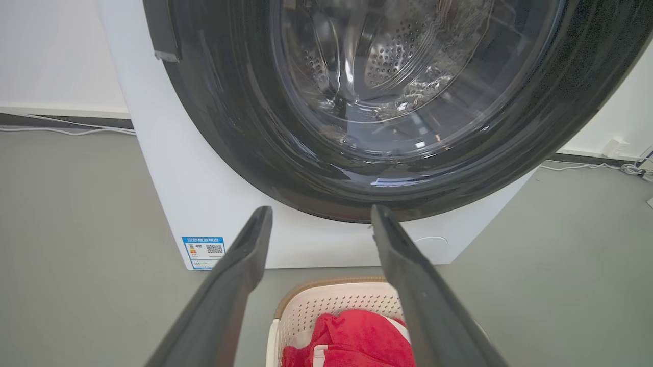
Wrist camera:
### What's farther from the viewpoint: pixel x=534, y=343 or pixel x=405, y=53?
Pixel x=534, y=343

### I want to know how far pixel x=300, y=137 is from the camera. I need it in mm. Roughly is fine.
300 millimetres

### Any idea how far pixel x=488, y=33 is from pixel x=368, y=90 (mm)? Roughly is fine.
150 millimetres

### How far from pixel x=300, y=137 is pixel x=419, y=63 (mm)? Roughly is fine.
167 millimetres

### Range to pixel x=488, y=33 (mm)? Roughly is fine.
278 millimetres

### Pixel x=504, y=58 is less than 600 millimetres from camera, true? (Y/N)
Y

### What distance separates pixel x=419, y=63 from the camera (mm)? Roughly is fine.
293 millimetres

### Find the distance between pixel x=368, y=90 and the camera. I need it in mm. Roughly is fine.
306 millimetres

